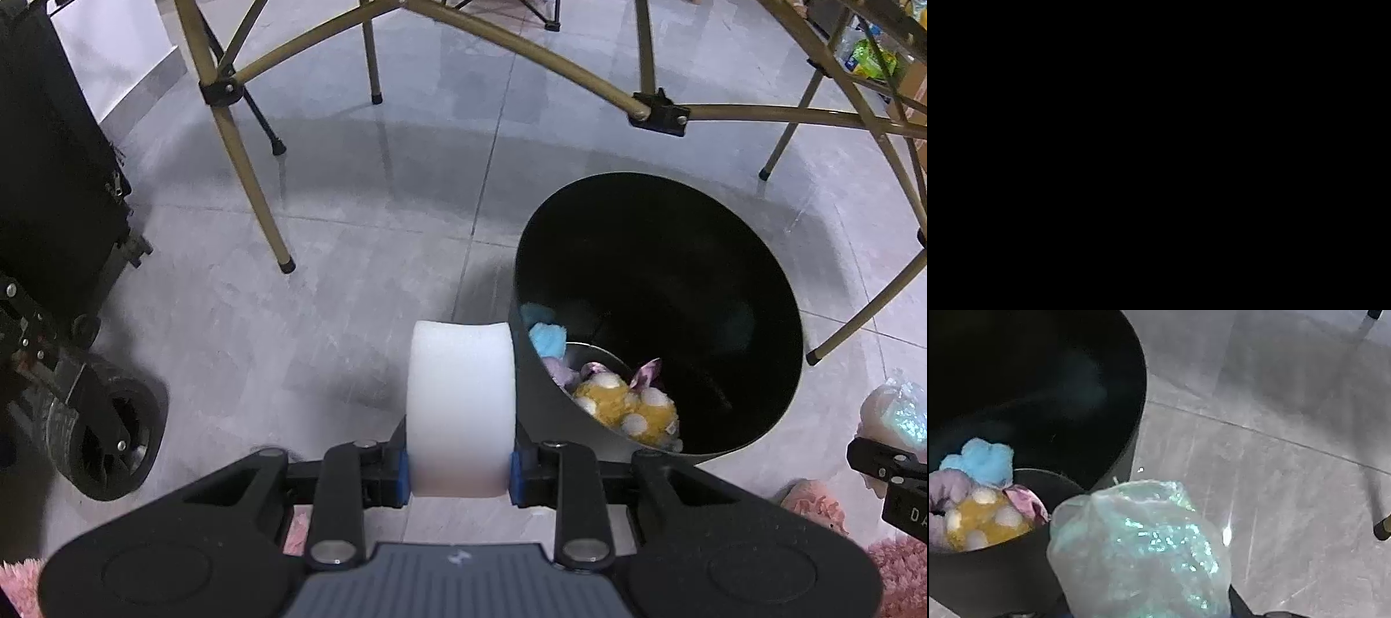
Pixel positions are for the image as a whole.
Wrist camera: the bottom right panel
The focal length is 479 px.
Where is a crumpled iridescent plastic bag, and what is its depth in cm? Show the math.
Location: (1143, 564)
Edge pixels: (1070, 608), (1231, 574)
Size in the image = sqrt((1231 - 1070)^2 + (608 - 574)^2) = 165 px
Physical size: about 4.2 cm
Distance from the camera = focal length * physical size / size in the image = 479 * 4.2 / 165 = 12.2 cm
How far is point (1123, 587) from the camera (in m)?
0.11
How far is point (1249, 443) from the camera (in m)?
0.59
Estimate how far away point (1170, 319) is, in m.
0.68
